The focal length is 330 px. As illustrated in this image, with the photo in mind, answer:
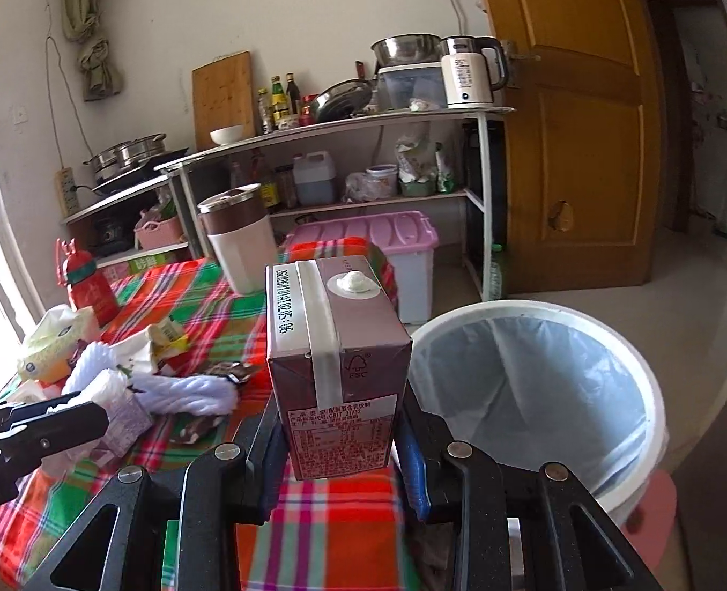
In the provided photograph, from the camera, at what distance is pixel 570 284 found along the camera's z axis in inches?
46.72

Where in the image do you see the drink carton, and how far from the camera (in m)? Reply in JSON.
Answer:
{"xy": [336, 370], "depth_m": 0.080}

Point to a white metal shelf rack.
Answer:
(481, 160)

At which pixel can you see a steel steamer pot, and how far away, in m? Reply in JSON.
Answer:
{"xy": [127, 157], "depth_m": 1.020}

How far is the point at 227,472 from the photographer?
2.59 inches

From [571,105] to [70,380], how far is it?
4.615ft

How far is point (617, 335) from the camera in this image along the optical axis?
0.247 meters

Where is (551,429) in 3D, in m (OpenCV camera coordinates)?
(0.213, 0.146, 0.304)

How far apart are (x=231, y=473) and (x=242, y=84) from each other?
1510mm

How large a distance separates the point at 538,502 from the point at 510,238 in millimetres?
1230

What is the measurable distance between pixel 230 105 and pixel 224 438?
1415 mm

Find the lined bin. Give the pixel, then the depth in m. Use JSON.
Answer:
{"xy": [535, 316], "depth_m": 0.315}

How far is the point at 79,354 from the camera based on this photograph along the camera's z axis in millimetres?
271

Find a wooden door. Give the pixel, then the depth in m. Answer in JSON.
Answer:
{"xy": [588, 123], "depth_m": 0.874}

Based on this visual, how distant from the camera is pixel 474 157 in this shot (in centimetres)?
116.3

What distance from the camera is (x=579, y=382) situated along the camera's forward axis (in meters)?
0.281

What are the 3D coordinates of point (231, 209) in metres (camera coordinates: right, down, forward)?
(-0.156, -0.104, 0.363)

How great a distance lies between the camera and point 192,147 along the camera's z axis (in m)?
1.297

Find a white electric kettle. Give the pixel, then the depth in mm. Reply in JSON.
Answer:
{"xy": [468, 74], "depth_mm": 756}

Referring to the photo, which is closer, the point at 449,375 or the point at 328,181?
the point at 449,375

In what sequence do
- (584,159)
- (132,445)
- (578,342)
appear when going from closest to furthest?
(132,445) < (578,342) < (584,159)

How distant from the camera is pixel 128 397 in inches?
8.22
